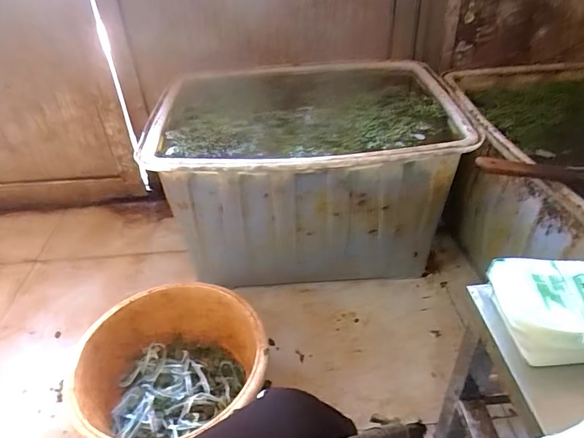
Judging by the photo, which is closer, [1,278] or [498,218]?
[498,218]

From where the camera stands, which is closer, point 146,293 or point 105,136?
point 146,293

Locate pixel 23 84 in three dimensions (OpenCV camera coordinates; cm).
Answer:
(-90.4, -45.2, 144.7)

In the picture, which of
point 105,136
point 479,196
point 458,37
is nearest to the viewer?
point 479,196

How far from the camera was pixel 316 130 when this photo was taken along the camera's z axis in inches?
41.40

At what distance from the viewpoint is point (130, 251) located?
144.6 cm

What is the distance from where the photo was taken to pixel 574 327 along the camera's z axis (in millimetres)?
463

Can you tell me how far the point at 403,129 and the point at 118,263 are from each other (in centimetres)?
98.1

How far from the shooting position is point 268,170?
0.92 meters

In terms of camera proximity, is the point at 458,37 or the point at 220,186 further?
the point at 458,37

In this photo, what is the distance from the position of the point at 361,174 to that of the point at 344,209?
0.10 metres

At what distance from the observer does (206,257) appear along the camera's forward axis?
1153mm

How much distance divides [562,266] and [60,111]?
1.53 meters

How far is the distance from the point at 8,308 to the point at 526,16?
1.75 m

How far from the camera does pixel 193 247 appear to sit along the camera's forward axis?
1136 mm

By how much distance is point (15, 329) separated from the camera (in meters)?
1.17

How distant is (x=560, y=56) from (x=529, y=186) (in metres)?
0.76

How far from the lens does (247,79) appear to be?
4.899ft

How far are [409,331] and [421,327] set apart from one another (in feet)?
0.12

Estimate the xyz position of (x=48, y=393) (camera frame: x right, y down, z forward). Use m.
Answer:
(-0.577, 0.414, 1.020)

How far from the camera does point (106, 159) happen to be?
1.57m

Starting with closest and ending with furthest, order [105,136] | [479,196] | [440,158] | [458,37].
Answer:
[440,158], [479,196], [458,37], [105,136]

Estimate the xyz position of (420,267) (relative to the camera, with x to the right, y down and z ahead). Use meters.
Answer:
(0.373, 0.141, 1.246)
